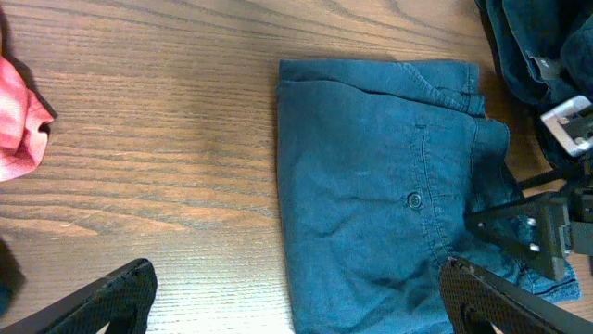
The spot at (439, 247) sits 27.3 centimeters from the camera.
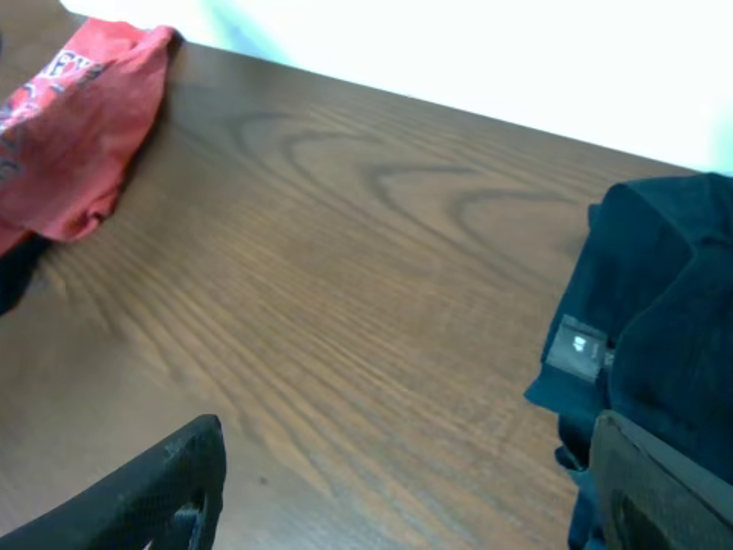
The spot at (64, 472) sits 40.5 centimeters from the camera.
